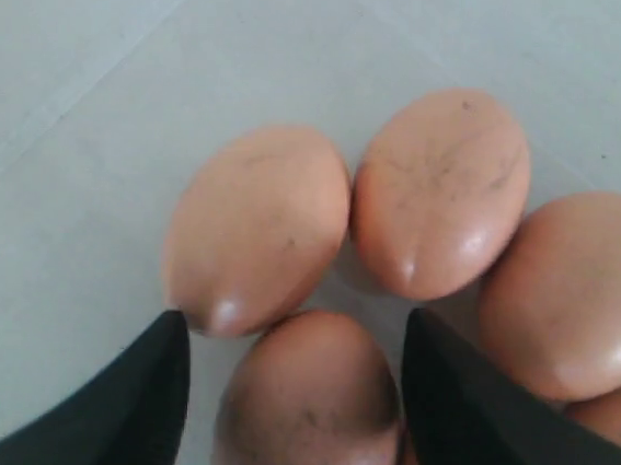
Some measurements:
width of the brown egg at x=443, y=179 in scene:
51 mm.
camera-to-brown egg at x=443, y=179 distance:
125 mm.
